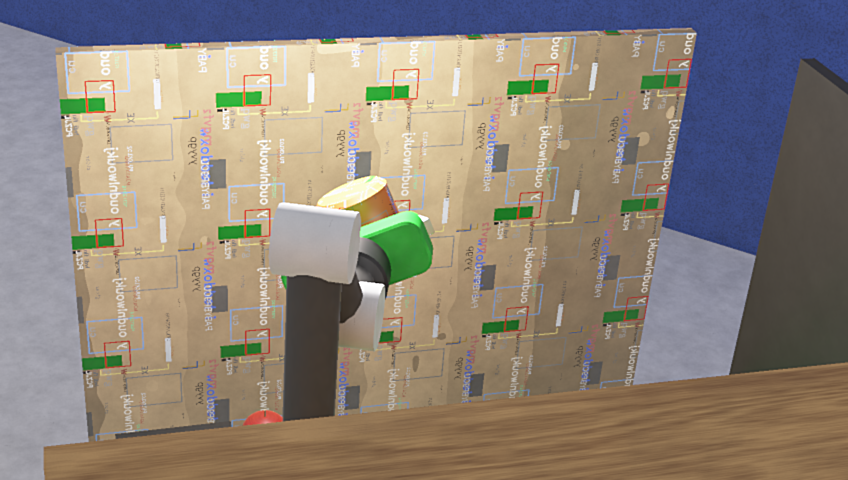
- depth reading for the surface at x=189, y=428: 160 cm.
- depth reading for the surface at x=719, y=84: 358 cm.
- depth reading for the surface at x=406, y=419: 81 cm.
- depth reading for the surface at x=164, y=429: 160 cm.
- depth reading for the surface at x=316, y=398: 113 cm.
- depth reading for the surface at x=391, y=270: 129 cm.
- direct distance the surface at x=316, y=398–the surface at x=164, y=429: 54 cm.
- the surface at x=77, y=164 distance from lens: 178 cm.
